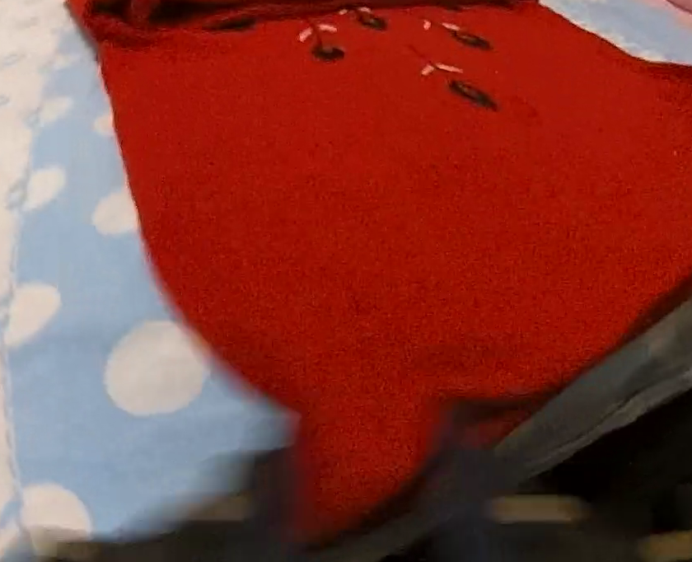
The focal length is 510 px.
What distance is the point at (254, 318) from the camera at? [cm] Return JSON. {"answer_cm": 13.9}
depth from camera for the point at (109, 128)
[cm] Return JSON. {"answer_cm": 21.3}
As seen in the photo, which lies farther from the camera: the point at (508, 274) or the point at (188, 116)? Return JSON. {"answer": "point at (188, 116)"}
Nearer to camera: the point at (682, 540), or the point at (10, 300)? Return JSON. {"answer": "point at (682, 540)"}
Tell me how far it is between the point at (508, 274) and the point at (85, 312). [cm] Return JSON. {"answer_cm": 13.4}
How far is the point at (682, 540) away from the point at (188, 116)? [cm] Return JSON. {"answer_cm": 22.6}
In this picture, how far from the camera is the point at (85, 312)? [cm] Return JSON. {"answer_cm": 14.3}
